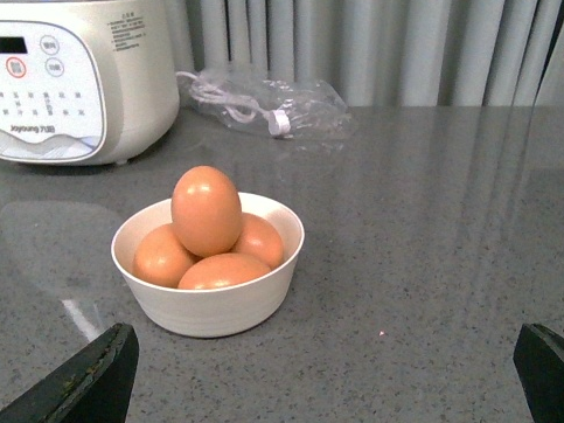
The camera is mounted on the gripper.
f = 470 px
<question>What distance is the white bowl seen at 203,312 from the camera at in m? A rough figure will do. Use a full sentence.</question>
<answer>Relative to the camera, the white bowl seen at 203,312 sits at a depth of 0.25m.</answer>
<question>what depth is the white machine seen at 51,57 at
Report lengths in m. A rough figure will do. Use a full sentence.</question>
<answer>The distance from the camera to the white machine seen at 51,57 is 0.41m.</answer>
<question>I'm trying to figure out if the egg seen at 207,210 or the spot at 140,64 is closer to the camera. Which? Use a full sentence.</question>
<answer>Looking at the egg seen at 207,210 and the spot at 140,64, the camera sits closer to the egg seen at 207,210.</answer>
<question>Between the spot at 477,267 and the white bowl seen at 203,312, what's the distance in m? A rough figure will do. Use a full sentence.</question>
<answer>The estimated distance from the white bowl seen at 203,312 to the spot at 477,267 is 0.20m.</answer>
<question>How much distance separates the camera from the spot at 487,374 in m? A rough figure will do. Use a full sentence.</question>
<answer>In this image, the depth of the spot at 487,374 is roughly 0.24m.</answer>
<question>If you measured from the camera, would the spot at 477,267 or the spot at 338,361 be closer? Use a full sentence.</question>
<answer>Of the two, the spot at 477,267 and the spot at 338,361, the one nearest the camera is the spot at 338,361.</answer>
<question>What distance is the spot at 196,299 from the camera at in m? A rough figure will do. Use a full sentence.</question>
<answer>In camera coordinates, the spot at 196,299 has a depth of 0.24m.</answer>
